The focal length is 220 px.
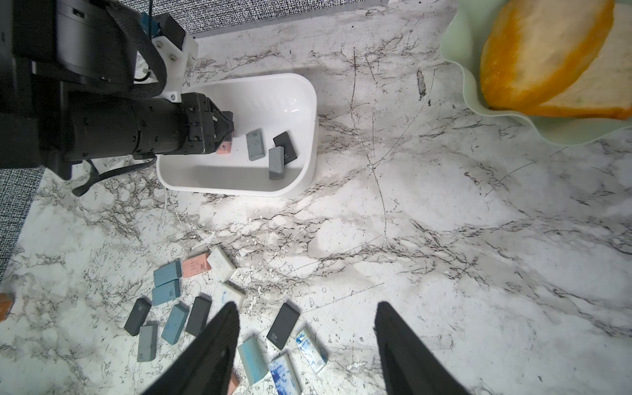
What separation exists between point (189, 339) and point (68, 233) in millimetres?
368

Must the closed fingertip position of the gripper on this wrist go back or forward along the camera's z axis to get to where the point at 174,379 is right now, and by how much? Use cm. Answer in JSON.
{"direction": "back", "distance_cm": 3.6}

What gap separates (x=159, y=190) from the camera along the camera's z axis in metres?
0.416

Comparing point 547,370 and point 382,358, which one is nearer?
point 382,358

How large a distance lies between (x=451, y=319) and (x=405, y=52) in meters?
0.346

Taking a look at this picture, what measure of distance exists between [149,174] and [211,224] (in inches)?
7.30

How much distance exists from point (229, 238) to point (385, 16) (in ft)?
1.385

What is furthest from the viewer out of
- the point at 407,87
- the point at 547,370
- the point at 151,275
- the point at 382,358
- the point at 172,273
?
the point at 151,275

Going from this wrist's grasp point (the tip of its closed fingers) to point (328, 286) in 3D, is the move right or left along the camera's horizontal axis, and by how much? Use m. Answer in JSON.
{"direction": "right", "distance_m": 0.026}

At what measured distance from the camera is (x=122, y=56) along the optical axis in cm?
15.8

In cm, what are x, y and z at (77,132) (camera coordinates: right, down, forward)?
(-16.9, -4.0, 16.2)

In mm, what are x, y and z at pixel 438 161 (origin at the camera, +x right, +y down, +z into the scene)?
(171, -37, 289)

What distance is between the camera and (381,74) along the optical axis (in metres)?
0.343

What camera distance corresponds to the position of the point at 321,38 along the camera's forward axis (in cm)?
39.4

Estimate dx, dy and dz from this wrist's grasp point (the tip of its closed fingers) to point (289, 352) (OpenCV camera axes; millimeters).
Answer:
(-24, 141, 187)

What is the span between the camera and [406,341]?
0.232 ft

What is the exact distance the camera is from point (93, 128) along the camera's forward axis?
16.9 cm

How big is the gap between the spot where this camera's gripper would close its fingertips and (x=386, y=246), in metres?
0.211

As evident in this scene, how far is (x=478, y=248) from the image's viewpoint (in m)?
0.254

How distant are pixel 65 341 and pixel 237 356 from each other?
13.58 inches

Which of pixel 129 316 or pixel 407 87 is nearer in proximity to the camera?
pixel 407 87

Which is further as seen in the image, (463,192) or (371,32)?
(371,32)

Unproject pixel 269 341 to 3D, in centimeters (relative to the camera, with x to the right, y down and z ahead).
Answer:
(-5.0, 18.6, 29.3)

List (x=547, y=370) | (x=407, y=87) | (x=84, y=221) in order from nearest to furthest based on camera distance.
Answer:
1. (x=547, y=370)
2. (x=407, y=87)
3. (x=84, y=221)

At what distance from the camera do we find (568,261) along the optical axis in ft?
0.753

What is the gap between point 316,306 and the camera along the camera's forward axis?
0.287 metres

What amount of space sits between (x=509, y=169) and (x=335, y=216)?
215 millimetres
